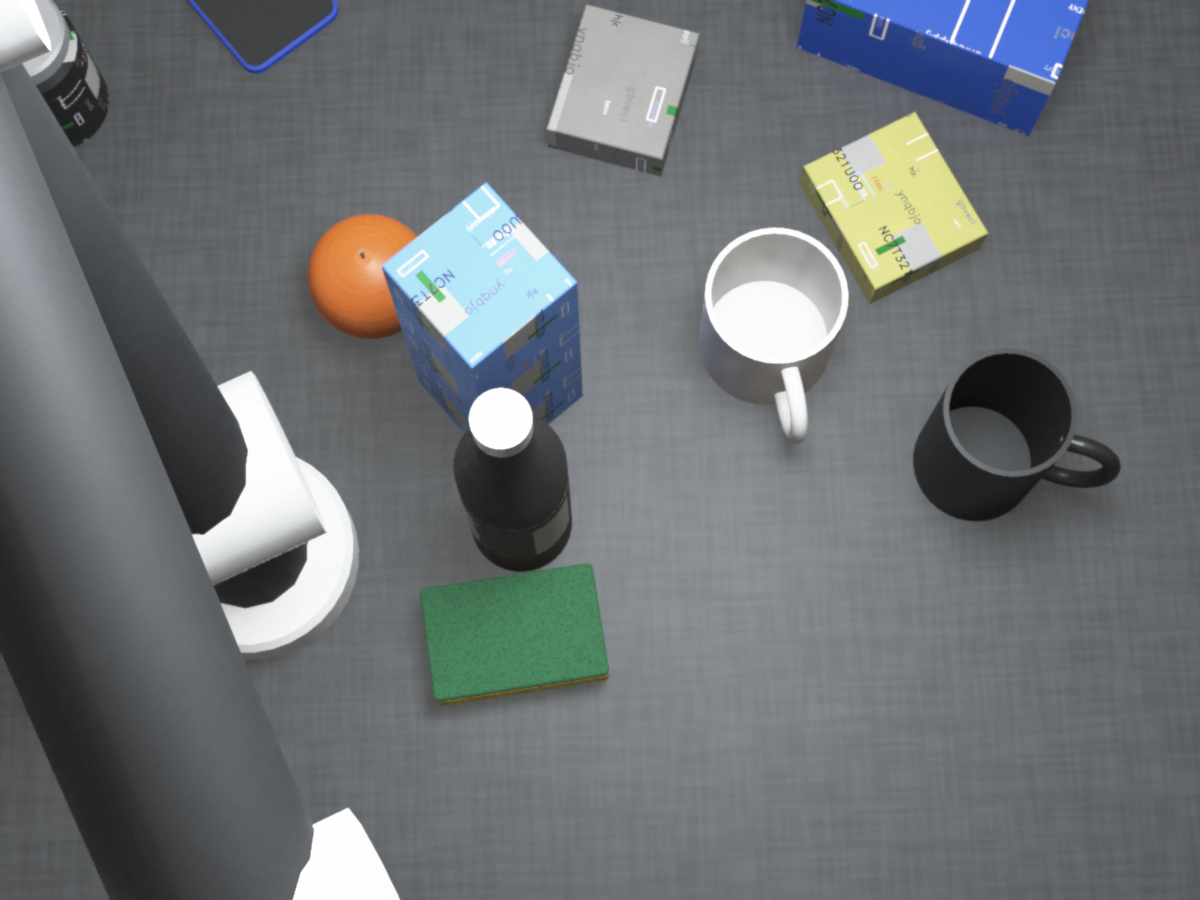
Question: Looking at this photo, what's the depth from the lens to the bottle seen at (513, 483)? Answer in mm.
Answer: 1002mm

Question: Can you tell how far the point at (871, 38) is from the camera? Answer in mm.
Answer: 1197mm

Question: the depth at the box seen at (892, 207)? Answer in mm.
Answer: 1190mm

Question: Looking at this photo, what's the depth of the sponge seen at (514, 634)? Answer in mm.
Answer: 1128mm

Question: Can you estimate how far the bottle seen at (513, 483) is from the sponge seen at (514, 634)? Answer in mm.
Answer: 154mm

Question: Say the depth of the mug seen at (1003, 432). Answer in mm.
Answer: 1180mm

